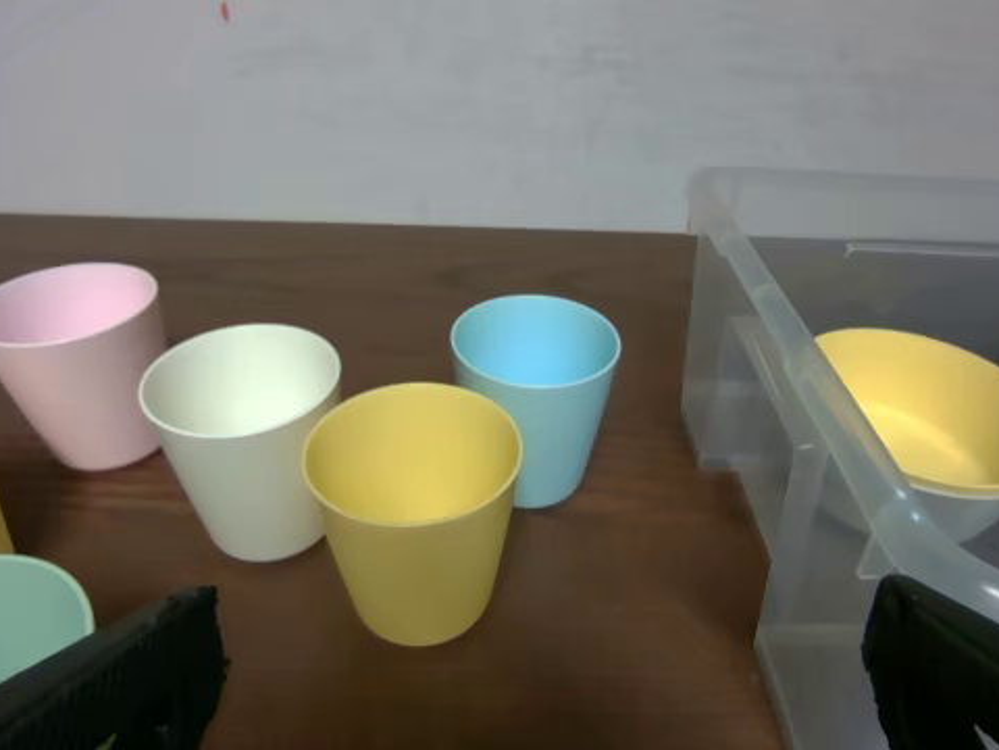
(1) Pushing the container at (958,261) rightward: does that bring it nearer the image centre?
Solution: no
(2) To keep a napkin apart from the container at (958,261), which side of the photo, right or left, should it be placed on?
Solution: left
